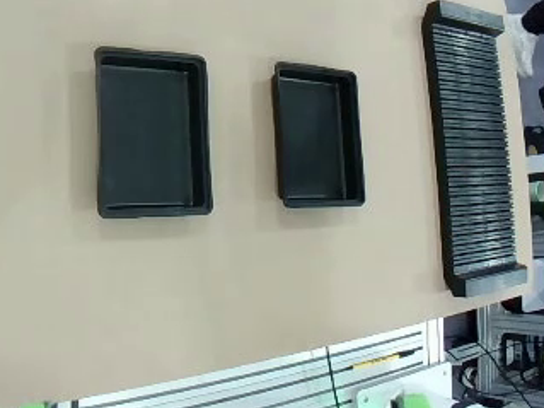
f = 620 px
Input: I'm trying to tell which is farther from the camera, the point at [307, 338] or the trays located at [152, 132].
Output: the point at [307, 338]
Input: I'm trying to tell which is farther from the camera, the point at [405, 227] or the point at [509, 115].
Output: the point at [509, 115]
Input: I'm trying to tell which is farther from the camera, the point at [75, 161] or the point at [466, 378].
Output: the point at [466, 378]
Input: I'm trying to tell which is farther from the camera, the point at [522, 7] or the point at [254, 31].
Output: the point at [522, 7]
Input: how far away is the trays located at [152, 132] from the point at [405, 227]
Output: 425mm
